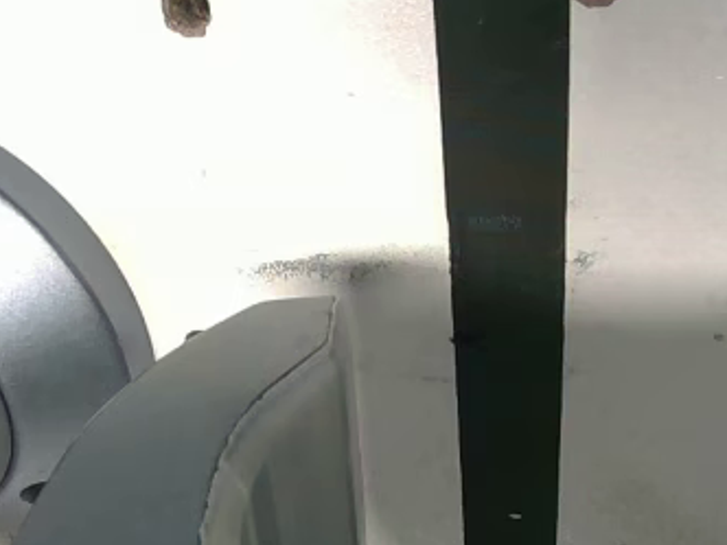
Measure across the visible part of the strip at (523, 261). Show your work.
True size ≈ 1.9 cm
Edge pixels: (452, 261), (563, 262)
Apparent size = sqrt((563 - 452)^2 + (262 - 261)^2) = 111 px
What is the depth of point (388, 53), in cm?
13.4
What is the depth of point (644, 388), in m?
0.156
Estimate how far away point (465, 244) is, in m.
0.149
